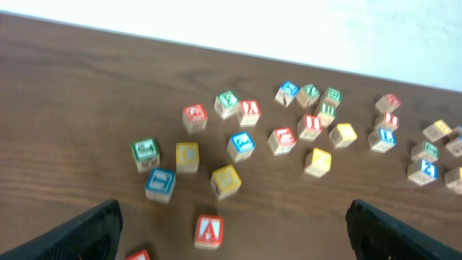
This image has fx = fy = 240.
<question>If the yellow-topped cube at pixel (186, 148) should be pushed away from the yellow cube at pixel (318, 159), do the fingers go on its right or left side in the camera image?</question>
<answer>right</answer>
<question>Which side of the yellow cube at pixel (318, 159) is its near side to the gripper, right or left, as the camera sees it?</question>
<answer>left</answer>
